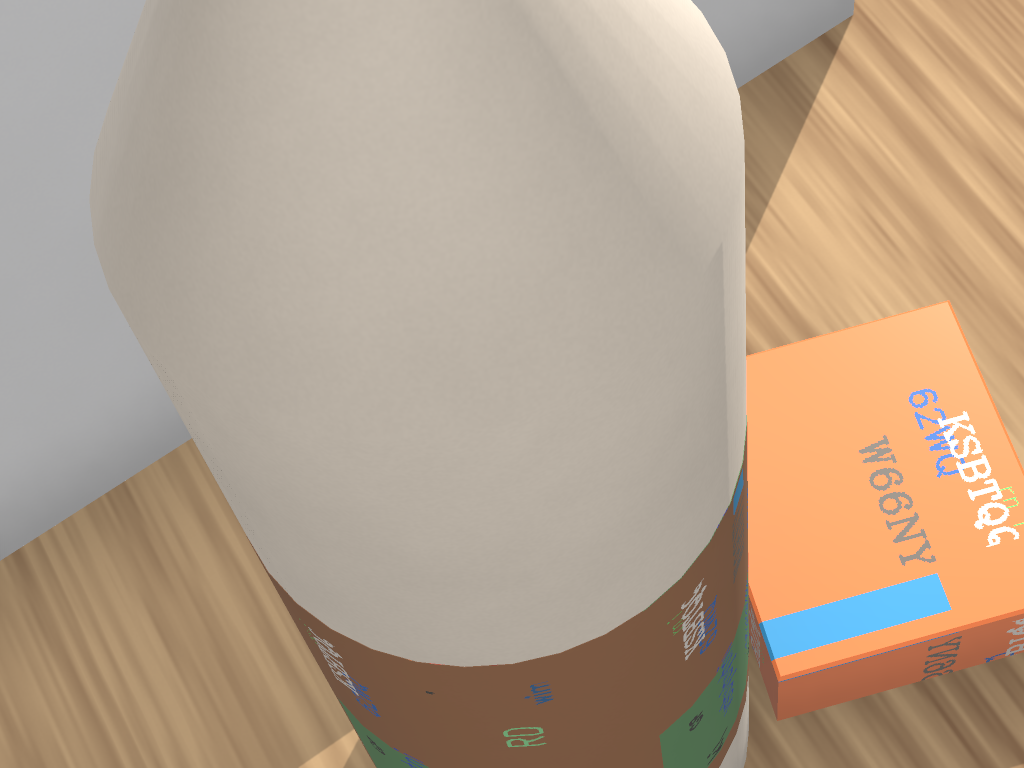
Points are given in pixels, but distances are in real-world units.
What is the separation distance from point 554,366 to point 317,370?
0.03 meters

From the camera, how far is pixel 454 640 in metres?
0.29

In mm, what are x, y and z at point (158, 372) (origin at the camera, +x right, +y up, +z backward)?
(-47, 2, -252)

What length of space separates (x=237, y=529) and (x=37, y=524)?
52 mm

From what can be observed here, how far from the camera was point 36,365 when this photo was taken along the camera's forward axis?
0.44m

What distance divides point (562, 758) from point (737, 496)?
0.06 meters

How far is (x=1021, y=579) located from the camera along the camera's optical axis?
16.91 inches

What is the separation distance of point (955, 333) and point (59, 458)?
22.4cm

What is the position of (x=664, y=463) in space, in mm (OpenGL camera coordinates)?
(21, -11, -265)

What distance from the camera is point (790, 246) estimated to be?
51.3cm

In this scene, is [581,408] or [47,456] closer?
[581,408]

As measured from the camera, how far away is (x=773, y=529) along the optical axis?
0.44 metres

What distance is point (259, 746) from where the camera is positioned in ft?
1.51

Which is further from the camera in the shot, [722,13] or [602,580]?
[722,13]

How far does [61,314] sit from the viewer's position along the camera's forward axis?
1.430ft

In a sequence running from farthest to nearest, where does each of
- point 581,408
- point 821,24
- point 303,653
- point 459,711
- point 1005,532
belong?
point 821,24
point 303,653
point 1005,532
point 459,711
point 581,408

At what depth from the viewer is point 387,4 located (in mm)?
202

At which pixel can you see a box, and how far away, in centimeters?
(879, 512), 44.1 centimeters
